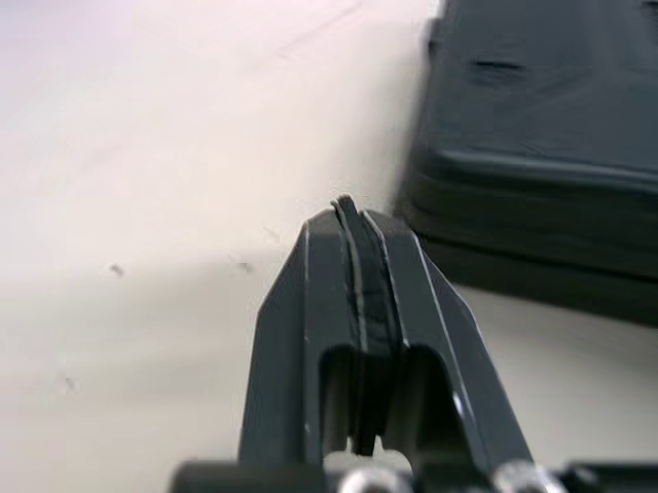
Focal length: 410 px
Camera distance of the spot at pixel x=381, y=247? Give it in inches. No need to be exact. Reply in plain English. Looking through the camera, the spot at pixel x=381, y=247 is about 3 inches away.
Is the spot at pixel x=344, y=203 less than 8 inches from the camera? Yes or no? Yes
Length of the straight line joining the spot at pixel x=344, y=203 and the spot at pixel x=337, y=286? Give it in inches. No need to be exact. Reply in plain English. From the spot at pixel x=344, y=203 to the spot at pixel x=337, y=286 it is 1 inch.
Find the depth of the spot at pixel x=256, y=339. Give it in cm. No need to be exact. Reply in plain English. Relative to the camera, the spot at pixel x=256, y=339 sits at a depth of 6 centimetres.
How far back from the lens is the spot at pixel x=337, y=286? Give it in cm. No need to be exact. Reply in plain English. The spot at pixel x=337, y=286 lies at roughly 6 centimetres from the camera.
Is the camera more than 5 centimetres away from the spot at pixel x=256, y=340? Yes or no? Yes
